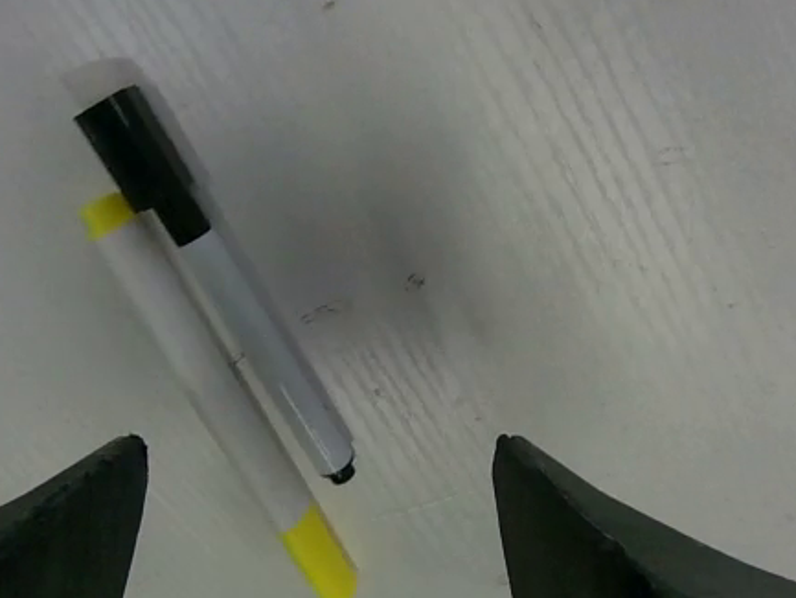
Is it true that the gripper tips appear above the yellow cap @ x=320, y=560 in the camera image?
yes
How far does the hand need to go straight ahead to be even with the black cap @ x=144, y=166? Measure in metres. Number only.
0.044
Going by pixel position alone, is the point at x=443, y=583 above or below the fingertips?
below
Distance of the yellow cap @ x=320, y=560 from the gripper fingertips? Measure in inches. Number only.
2.1
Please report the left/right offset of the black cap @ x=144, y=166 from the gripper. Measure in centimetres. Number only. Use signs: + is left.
+3.7
